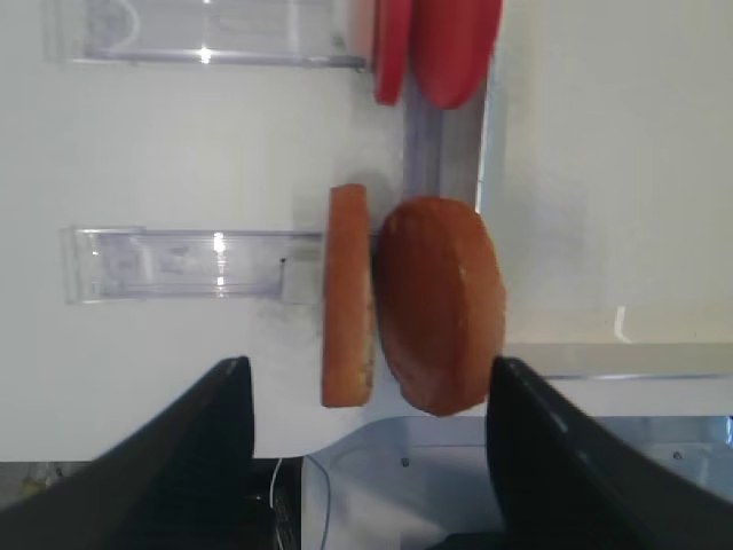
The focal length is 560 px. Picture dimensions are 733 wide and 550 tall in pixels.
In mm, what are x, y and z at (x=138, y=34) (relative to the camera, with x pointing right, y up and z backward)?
(-106, 99, -262)

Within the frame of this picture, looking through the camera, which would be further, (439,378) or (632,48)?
(632,48)

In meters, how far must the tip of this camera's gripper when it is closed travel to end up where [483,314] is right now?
0.090

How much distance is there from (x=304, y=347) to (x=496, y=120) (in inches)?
6.02

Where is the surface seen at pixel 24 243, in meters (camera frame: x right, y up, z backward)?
(-0.169, 0.003, -0.279)

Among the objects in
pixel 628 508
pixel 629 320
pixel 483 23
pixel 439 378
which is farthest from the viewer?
pixel 629 320

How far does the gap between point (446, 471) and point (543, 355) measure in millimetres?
312

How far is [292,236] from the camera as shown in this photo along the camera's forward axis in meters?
0.285

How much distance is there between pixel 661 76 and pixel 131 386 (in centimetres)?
31.2

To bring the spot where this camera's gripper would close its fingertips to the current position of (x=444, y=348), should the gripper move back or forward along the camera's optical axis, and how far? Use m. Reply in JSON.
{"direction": "forward", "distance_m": 0.095}

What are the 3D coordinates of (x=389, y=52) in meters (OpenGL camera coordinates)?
(0.008, 0.071, -0.203)

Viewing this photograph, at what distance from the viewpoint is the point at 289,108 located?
0.895ft

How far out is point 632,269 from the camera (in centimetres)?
30.1

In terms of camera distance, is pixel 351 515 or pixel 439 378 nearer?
pixel 439 378

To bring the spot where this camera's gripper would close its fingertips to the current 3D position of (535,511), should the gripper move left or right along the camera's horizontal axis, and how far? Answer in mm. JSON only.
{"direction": "right", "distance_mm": 26}

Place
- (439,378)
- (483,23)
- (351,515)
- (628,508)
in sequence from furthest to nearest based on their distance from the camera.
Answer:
1. (351,515)
2. (439,378)
3. (483,23)
4. (628,508)

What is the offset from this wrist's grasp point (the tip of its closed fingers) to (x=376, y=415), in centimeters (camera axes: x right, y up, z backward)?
(0.4, -6.4, -19.1)

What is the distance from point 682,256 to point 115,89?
0.978ft

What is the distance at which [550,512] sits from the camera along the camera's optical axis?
8.6 centimetres

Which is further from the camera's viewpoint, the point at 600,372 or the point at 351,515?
the point at 351,515

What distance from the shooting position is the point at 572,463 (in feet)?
0.255

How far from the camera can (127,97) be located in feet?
0.877

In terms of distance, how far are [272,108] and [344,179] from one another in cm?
4.9

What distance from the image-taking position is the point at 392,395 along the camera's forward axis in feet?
1.015

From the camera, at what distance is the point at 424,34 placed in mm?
203

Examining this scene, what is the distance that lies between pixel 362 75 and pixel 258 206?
82 mm

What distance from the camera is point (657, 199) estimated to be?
0.292 meters
